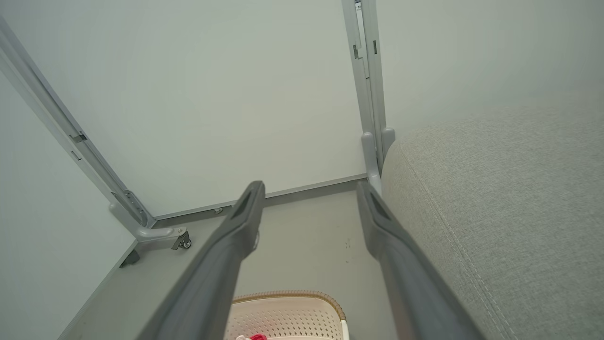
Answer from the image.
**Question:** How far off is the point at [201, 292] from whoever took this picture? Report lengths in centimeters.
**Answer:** roughly 6.2 cm

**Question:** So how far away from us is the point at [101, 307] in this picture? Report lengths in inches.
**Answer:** roughly 30.3 in

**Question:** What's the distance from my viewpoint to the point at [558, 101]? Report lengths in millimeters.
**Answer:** roughly 374 mm

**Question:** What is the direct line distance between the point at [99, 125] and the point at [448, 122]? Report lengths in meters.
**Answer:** roughly 1.057 m

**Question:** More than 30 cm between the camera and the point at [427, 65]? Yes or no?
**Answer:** yes

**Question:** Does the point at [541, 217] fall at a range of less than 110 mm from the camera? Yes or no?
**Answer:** no

